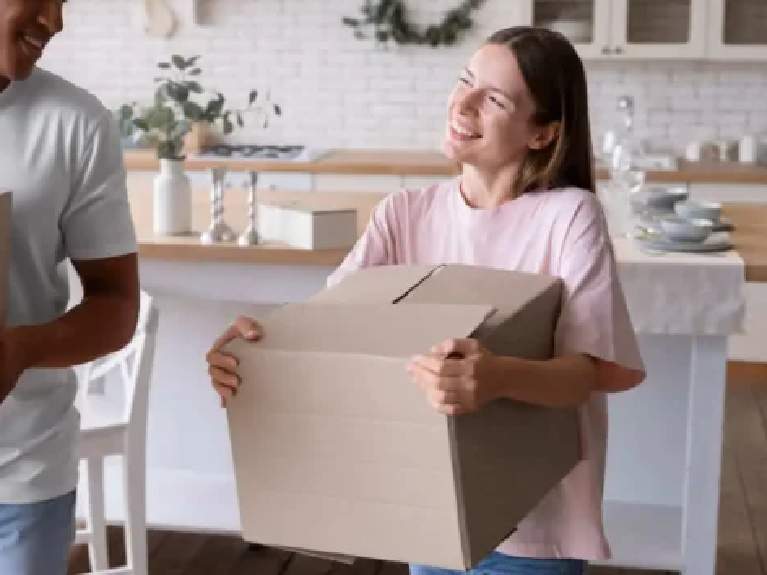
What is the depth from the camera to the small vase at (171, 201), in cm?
362.5
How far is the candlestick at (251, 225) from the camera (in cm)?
348.8
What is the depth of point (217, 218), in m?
3.535
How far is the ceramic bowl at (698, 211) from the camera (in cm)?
360.9
